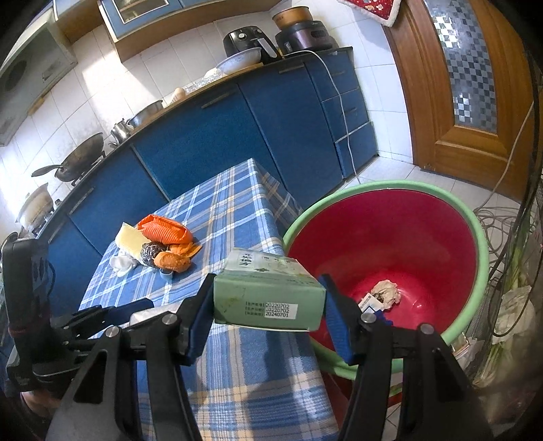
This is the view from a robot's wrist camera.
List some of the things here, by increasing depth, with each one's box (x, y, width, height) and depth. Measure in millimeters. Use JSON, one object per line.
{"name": "red plastic tub", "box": [284, 181, 204, 162], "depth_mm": 261}
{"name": "orange plastic wrapper", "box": [136, 214, 57, 31], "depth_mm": 275}
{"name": "crumpled white tissue", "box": [109, 250, 30, 27], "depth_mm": 317}
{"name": "yellow sponge", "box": [115, 223, 36, 40], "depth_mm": 322}
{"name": "crumpled white tissue", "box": [370, 280, 31, 30], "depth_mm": 342}
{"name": "white bowl", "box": [217, 47, 44, 28], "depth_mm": 648}

